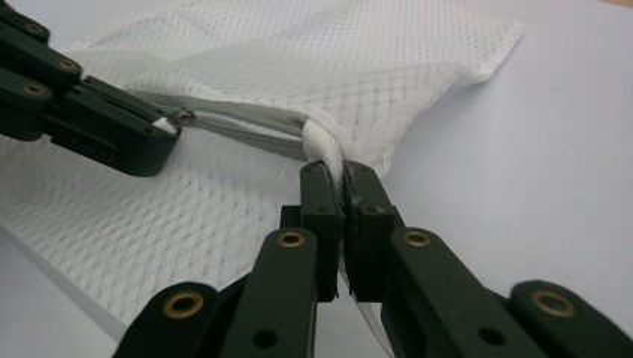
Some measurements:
Query: Let me check the distance from the spot at (173,23) to the spot at (296,29).
[A] 16.9 centimeters
[B] 11.2 centimeters
Result: B
Query: Let me check the distance from the spot at (627,206) to the spot at (58,264).
[A] 27.9 centimeters
[B] 58.3 centimeters
[C] 121.9 centimeters
Result: A
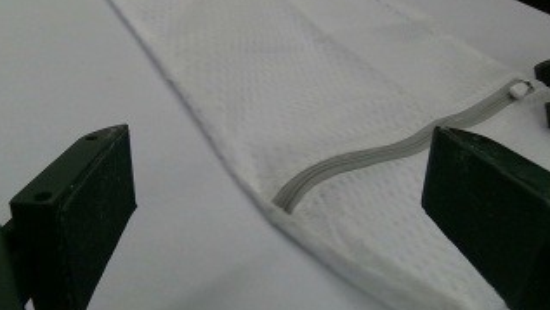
Query: Let me check the distance from the bag at (325,96) to the spot at (165,127).
[A] 4.4 centimeters
[B] 17.9 centimeters
[C] 11.2 centimeters
[D] 7.1 centimeters
Result: C
Query: Let me check the distance from the spot at (535,297) to the spot at (148,241).
[A] 57.6 centimeters
[B] 6.4 centimeters
[C] 27.8 centimeters
[D] 13.4 centimeters
Result: D
